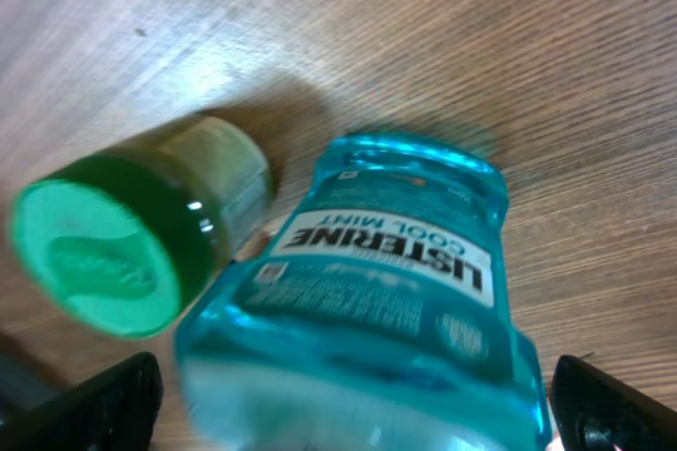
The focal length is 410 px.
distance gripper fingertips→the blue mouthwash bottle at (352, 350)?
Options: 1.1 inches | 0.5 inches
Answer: 1.1 inches
